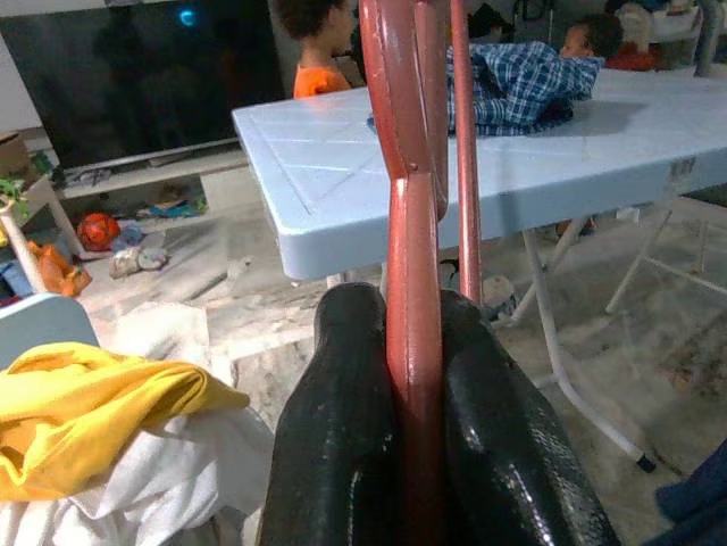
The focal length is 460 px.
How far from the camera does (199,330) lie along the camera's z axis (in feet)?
4.952

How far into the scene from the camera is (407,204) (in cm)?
8.2

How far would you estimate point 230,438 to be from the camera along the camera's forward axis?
1.310 ft

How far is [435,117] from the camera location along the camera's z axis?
0.091 meters

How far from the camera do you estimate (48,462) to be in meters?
0.293

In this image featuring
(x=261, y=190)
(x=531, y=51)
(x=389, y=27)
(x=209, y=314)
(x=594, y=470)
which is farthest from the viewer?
(x=209, y=314)

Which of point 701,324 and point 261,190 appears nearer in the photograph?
point 261,190

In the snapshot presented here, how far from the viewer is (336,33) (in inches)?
44.28

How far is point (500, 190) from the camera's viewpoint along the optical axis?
378 mm

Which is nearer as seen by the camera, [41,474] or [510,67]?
[41,474]

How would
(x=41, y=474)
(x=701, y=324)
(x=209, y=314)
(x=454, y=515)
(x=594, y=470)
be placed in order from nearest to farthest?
(x=454, y=515) → (x=41, y=474) → (x=594, y=470) → (x=701, y=324) → (x=209, y=314)

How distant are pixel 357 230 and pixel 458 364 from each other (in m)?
0.294

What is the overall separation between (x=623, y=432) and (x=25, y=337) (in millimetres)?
1112

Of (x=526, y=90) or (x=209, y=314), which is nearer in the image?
(x=526, y=90)

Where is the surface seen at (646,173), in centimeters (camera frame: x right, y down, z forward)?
(25.3, -8.9, 41.7)

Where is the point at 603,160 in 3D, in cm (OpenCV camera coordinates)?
(21.8, -10.2, 42.5)

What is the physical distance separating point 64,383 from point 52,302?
28.8 cm

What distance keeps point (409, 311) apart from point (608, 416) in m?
1.170

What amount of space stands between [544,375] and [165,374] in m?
1.045

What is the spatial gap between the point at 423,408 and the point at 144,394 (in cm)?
30.7

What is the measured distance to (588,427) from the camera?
3.391ft

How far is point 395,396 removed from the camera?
0.066 m

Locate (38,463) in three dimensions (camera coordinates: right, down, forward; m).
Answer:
(-0.208, 0.121, 0.291)
